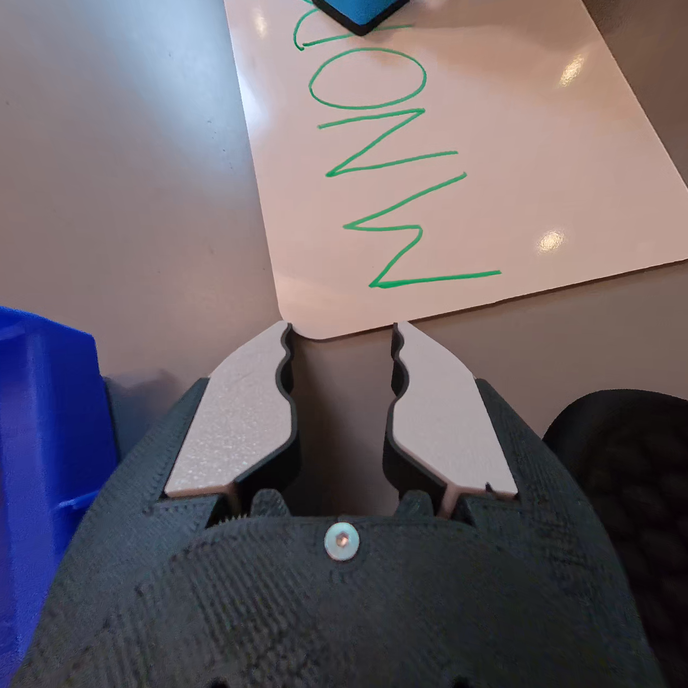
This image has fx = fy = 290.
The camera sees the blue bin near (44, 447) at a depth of 9 centimeters.
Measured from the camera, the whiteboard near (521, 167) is 16 centimeters away.
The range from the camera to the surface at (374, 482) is 13 centimeters.
